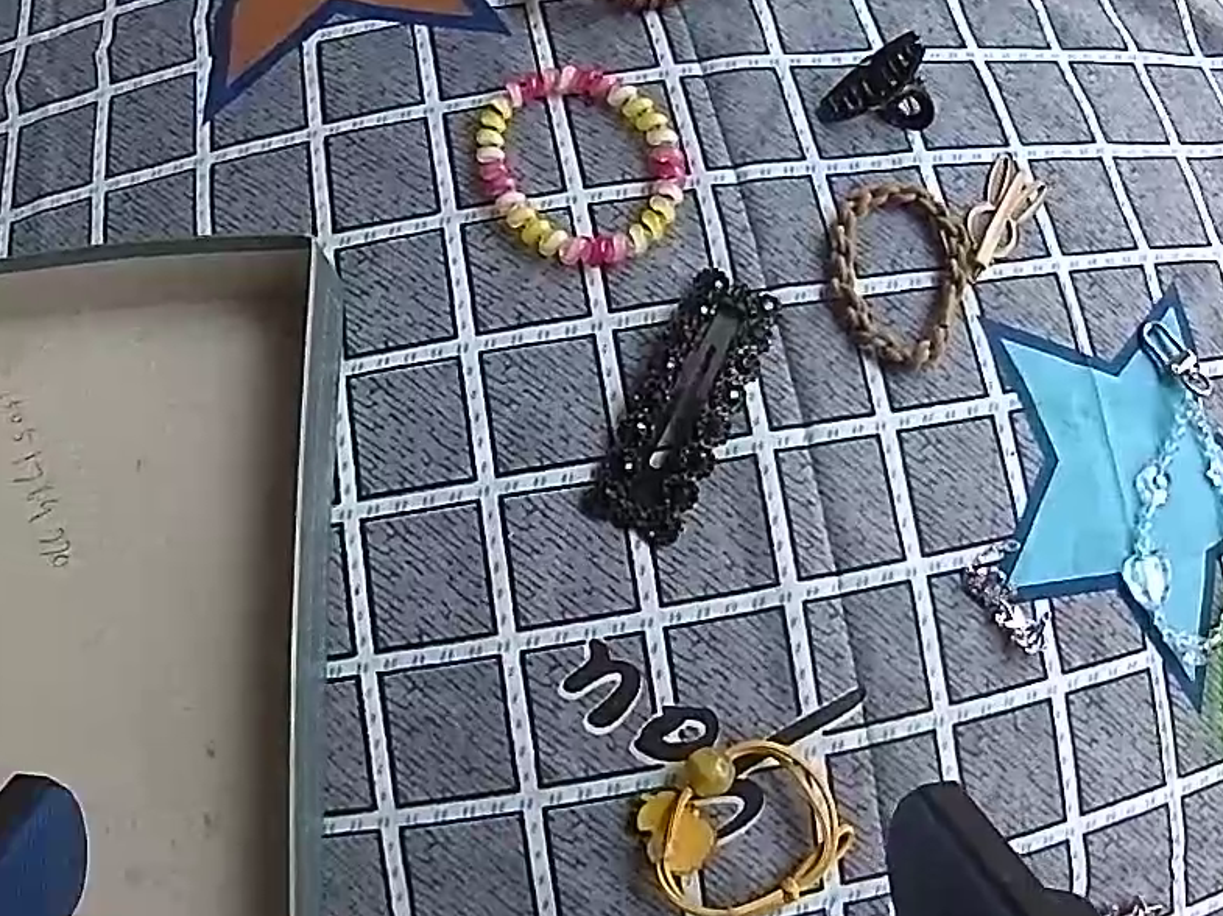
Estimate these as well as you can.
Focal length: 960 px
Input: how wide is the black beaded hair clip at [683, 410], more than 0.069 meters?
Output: No
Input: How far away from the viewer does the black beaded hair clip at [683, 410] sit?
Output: 26.5 centimeters from the camera.
